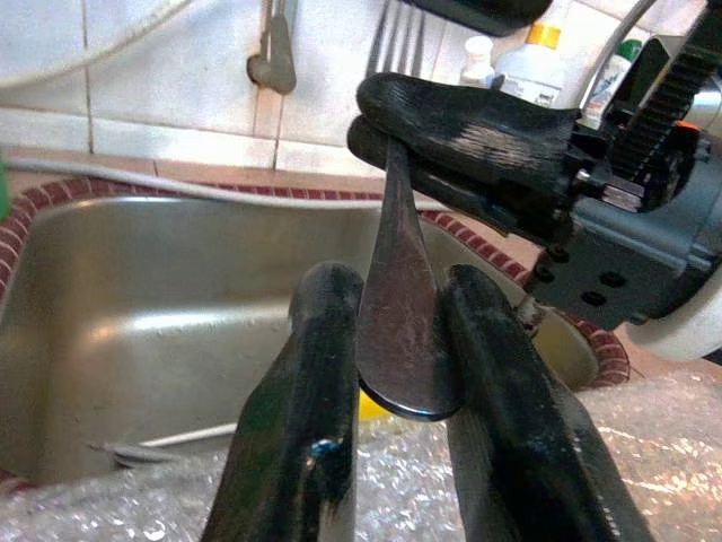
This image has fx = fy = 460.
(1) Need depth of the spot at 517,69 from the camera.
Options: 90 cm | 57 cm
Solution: 57 cm
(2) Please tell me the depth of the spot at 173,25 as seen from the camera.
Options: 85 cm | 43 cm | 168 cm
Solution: 43 cm
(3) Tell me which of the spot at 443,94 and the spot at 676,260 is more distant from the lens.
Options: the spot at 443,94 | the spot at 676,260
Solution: the spot at 443,94
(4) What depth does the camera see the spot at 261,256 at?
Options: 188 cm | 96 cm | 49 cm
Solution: 49 cm
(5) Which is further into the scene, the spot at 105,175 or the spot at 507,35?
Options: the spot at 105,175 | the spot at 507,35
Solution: the spot at 507,35
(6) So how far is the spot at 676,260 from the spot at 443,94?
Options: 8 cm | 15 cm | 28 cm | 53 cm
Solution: 8 cm
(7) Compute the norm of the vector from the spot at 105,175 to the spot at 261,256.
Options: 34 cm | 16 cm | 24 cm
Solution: 16 cm
